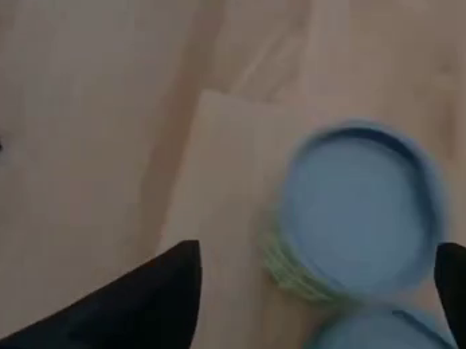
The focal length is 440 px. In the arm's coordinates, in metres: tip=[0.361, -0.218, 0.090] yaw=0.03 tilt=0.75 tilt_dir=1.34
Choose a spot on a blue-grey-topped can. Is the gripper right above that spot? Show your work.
Blue-grey-topped can: at (355, 239)
Where the gripper would land: (265, 304)
Gap right in the picture ≈ 0.022 m
Gap up in the picture ≈ 0.016 m
Picture right, in the arm's axes = (cos(yaw), sin(yaw)) = (cos(0.03), sin(0.03)) = (1.000, 0.030)
Picture up, in the arm's axes = (-sin(yaw), cos(yaw)) = (-0.030, 1.000)
Move = gap right · picture right + gap up · picture up = 0.022 · (1.000, 0.030) + 0.016 · (-0.030, 1.000) = (0.022, 0.017) m
Target = tip + move = (0.361, -0.218) + (0.022, 0.017) = (0.383, -0.201) m
Length of the move = √(0.022² + 0.017²) = 0.028 m
Lined up (within 0.02 m)? 0.028 ≥ 0.02, so no
